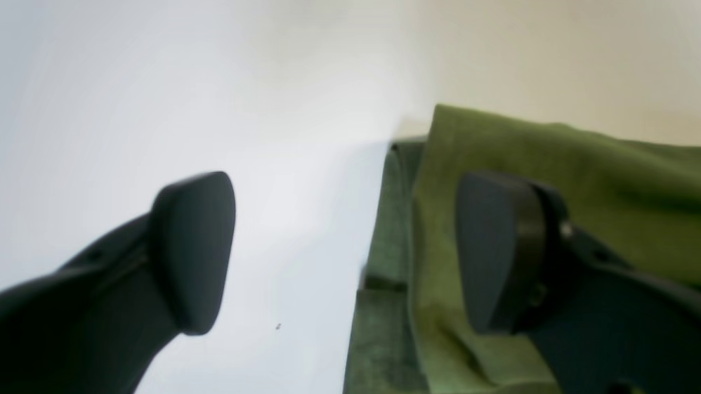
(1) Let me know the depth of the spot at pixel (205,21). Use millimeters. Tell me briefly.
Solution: I'd say 223 millimetres.
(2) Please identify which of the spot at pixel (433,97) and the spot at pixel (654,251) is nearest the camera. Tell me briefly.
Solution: Going with the spot at pixel (654,251).
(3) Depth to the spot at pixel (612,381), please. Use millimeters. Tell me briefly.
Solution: 64 millimetres from the camera.
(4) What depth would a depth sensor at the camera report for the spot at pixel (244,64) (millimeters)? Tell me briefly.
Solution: Looks like 212 millimetres.
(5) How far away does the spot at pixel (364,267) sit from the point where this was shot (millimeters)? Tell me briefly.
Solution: Looks like 174 millimetres.
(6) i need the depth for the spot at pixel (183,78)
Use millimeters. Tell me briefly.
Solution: The spot at pixel (183,78) sits about 216 millimetres away.
